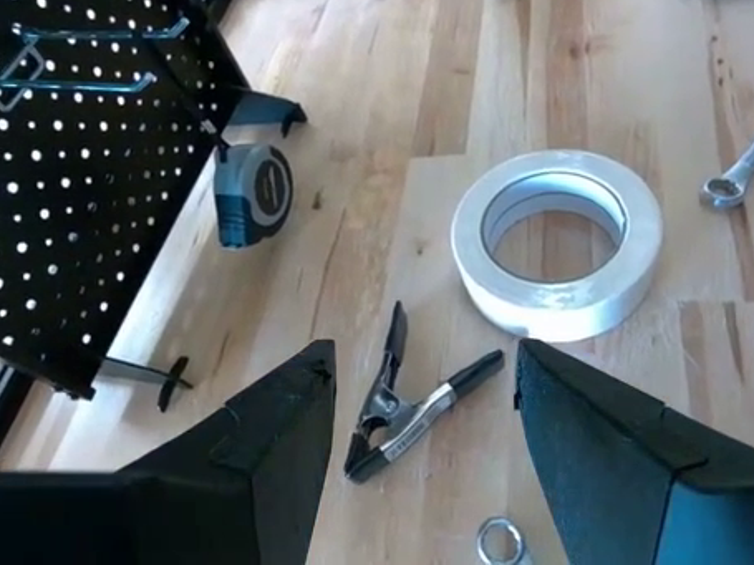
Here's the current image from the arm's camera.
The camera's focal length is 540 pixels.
To approach the tape measure, should a gripper at the image's centre head left or right in the picture? Answer: left
Imagine wiping the image blank with a sideways stroke beginning at the right border. Does the tape measure vanish ahead of the centre point? Answer: no
